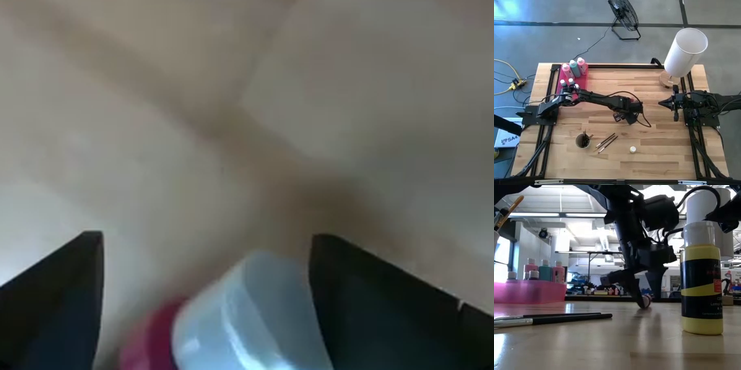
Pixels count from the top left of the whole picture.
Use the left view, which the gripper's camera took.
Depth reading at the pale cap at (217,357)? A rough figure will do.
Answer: 10 cm
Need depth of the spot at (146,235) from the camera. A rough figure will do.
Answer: 12 cm
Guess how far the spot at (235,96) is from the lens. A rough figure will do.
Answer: 11 cm
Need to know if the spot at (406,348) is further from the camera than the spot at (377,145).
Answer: no
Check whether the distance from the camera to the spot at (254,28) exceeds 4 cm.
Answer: yes
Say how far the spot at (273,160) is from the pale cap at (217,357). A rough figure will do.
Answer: 4 cm
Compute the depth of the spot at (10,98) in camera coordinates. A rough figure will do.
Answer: 12 cm
